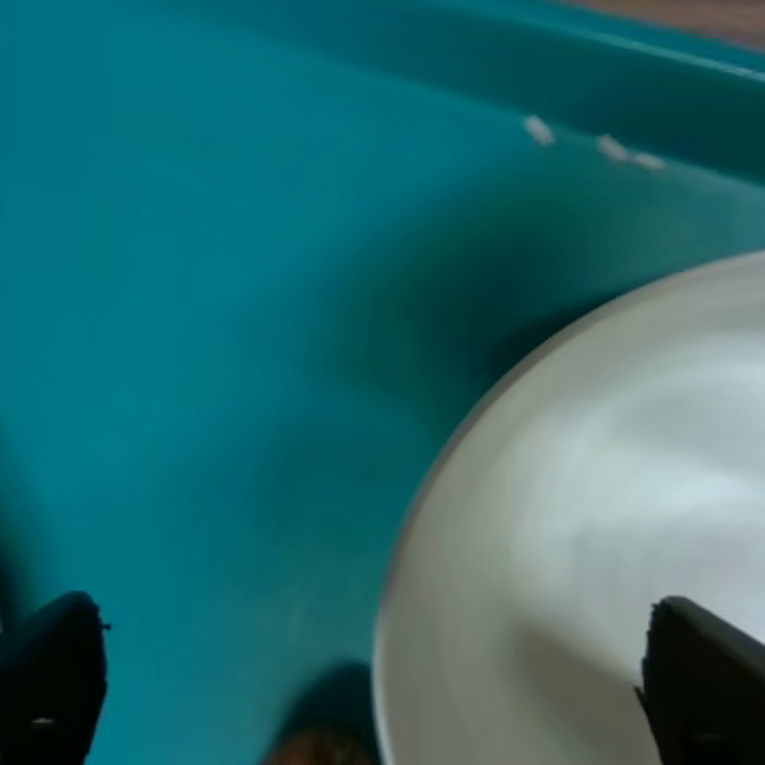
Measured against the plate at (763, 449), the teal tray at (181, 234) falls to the left in the image.
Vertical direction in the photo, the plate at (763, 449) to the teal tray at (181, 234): up.
